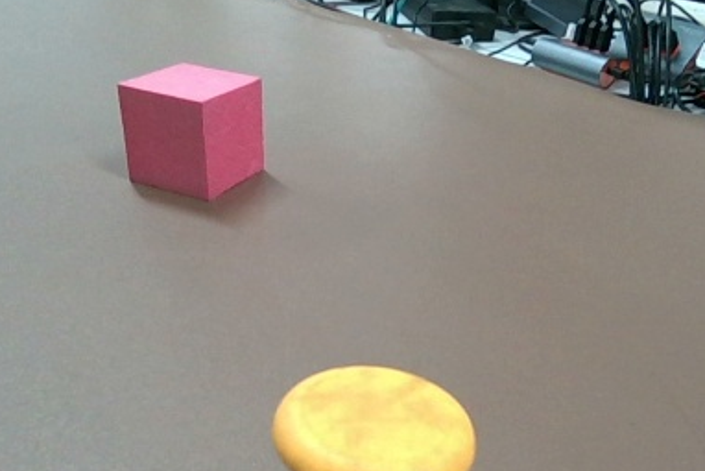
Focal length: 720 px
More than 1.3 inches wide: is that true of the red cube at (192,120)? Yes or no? yes
